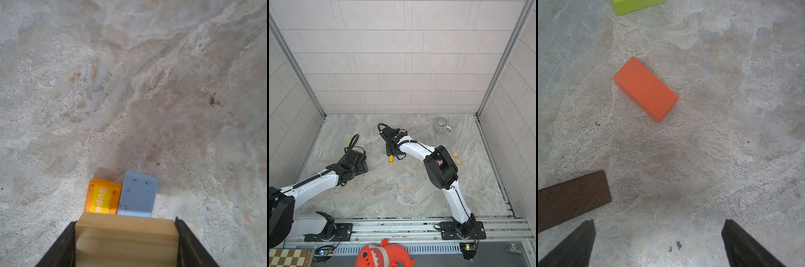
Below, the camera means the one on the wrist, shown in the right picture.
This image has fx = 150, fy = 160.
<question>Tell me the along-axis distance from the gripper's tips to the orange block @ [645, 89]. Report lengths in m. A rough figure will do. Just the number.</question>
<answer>0.09</answer>
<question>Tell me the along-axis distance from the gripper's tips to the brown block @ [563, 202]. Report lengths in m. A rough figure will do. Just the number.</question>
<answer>0.03</answer>
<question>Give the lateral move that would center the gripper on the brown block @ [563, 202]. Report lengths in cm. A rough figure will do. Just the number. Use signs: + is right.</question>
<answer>-8</answer>
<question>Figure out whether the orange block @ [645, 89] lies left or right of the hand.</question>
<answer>left</answer>
